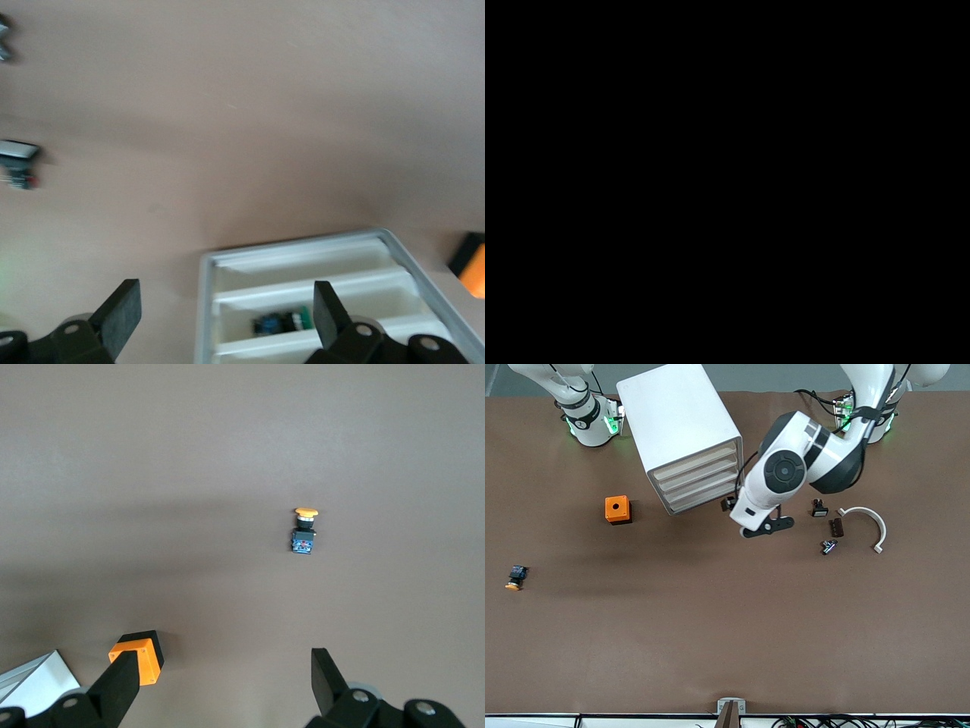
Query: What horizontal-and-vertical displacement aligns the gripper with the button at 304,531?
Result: right 4.7 inches / up 1.8 inches
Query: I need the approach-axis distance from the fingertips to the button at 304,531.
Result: 14.0 inches
